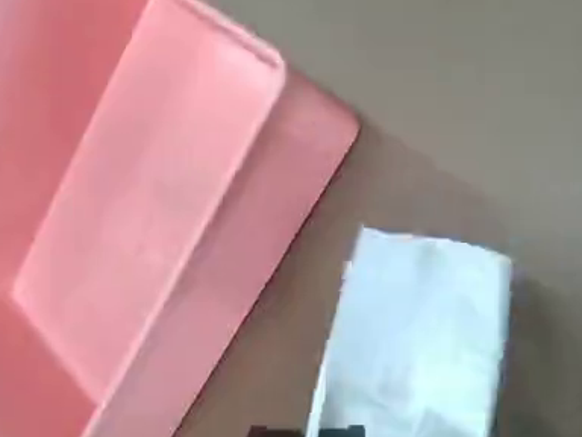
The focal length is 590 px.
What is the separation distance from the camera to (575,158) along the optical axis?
30.1cm

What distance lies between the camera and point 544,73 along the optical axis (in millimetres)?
314

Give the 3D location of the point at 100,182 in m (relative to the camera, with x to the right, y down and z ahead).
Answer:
(-0.153, -0.028, 0.494)

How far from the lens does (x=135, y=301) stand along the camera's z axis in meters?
0.462

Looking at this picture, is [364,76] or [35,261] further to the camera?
[35,261]

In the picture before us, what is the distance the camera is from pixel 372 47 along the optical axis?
1.229 ft

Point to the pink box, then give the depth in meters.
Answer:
[111,284], 0.478 meters

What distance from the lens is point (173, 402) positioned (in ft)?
1.299

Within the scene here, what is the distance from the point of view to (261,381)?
0.395m

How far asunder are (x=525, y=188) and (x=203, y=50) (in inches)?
10.01

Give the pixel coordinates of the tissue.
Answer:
[422,358]

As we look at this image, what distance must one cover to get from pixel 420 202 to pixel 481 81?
3.02 inches

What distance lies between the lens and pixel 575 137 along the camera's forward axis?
302 millimetres

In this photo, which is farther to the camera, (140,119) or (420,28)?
(140,119)

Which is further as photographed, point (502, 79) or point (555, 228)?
point (502, 79)

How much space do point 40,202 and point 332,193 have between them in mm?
275

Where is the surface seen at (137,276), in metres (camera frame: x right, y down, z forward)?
(-0.118, 0.046, 0.463)

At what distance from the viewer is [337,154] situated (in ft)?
1.192

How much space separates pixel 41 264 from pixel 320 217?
279 mm
